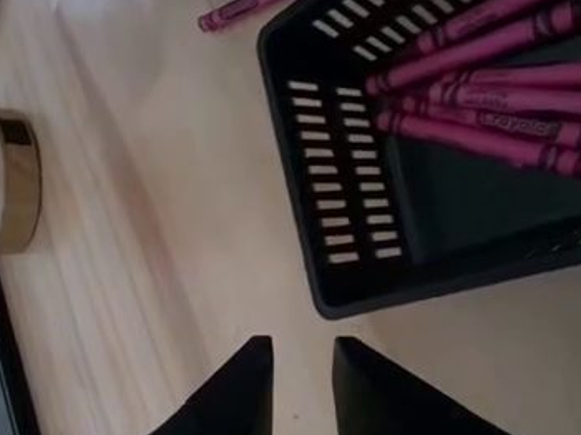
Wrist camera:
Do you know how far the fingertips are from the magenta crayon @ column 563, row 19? 14.7 centimeters
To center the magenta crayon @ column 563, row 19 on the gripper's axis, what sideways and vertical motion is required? right by 8.8 centimeters, up by 7.3 centimeters
